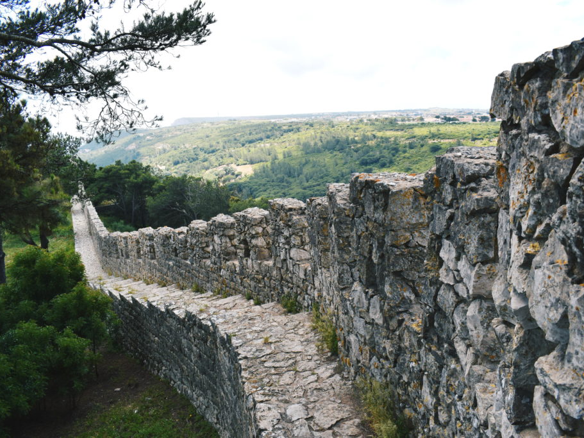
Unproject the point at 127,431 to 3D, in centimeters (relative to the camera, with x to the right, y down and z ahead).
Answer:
(-254, 330, 725)

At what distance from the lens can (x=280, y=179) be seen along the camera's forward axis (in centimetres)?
5583

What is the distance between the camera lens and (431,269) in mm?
2794

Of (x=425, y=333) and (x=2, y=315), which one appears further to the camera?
(x=2, y=315)

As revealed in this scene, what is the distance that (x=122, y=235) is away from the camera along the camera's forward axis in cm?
1526

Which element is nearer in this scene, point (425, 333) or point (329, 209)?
point (425, 333)

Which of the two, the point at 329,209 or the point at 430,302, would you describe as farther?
the point at 329,209

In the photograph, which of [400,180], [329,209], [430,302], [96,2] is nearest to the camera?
[430,302]

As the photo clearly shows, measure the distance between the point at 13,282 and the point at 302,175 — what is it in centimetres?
4100

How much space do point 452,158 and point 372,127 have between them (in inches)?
2050

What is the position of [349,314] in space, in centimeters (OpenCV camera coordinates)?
(52, 87, 420)

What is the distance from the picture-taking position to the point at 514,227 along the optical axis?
1.89 metres

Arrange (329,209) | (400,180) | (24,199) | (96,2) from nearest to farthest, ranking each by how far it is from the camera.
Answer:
1. (400,180)
2. (329,209)
3. (96,2)
4. (24,199)

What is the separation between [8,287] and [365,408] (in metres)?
8.20

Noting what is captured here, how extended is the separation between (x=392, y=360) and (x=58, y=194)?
11.9 metres

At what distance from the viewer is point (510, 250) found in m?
1.98

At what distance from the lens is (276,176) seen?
190 feet

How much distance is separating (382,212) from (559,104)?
1.85m

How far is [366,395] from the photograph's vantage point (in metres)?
3.72

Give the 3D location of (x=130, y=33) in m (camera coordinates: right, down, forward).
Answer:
(-2.86, -3.29, 8.30)

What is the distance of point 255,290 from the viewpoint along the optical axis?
7.11 m

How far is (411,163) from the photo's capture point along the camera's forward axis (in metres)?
19.2

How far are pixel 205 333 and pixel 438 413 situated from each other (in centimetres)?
418
